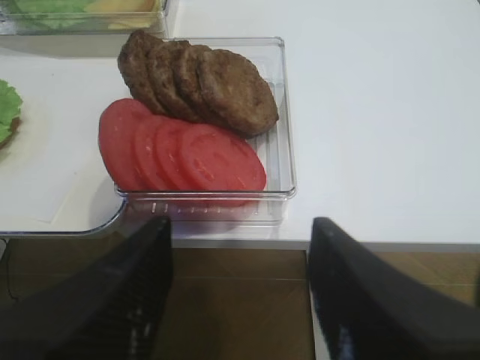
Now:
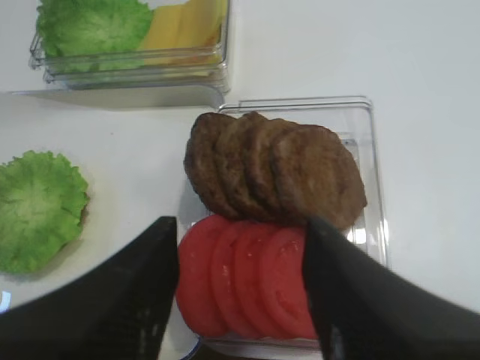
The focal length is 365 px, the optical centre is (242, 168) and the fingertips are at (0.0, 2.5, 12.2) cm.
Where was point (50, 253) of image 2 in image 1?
out of view
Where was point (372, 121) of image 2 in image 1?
[283, 54]
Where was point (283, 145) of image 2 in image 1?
[208, 53]
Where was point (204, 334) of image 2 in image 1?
[125, 187]
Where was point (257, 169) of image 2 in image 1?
[184, 69]
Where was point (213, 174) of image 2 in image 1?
[144, 72]
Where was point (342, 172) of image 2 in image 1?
[258, 91]
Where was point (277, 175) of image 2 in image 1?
[200, 74]
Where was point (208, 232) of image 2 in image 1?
[134, 113]
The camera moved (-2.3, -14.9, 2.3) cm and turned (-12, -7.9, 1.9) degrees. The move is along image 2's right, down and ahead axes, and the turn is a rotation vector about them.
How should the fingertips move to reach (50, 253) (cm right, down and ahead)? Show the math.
Match in image 1: out of view, so can't triangulate
Depth by eye ~ 31.4 cm
Right of the camera ~ -16.3 cm
Down from the camera ~ 7.2 cm
From the fingertips = (right, down, depth) - fingertips = (-16.3, 7.2, 31.4) - (0.0, 2.5, 12.2) = (-16.3, 4.7, 19.2) cm
Between the fingers? no
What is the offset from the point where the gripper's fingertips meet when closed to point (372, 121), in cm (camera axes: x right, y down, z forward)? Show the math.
Match in image 1: (283, 54)
Lens distortion: small
Without the rotation = (283, 54) rotated by (12, 7.9, -1.9) degrees = (336, -44)
Parallax in y = -44 - 121 = -165 px
Pixels from centre = -44 - 168 = -212 px
Depth = (focal length * move down - pixels from centre * move ahead) / parallax = (365 * (-14.9) - (-212) * 2.3) / (-165) = (-5438.5 - (-487.6)) / (-165) = -4950.9 / (-165) = 30.0 cm
Right of the camera = (x - centre x) * depth / focal length = (372 - 242) * 30.0 / 365 = 10.7 cm
Down from the camera = (y - centre y) * depth / focal length = (121 - 168) * 30.0 / 365 = -3.9 cm
From the fingertips = (right, down, depth) - fingertips = (10.7, -3.9, 30.0) - (0.0, 2.5, 12.2) = (10.7, -6.4, 17.8) cm
Between the fingers? no
